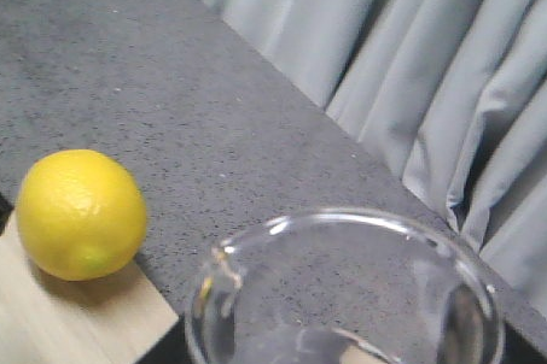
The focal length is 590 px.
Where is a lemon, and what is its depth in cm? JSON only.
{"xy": [80, 206], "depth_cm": 30.1}
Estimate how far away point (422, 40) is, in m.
0.564
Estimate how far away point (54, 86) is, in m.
0.490
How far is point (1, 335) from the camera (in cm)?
29.7
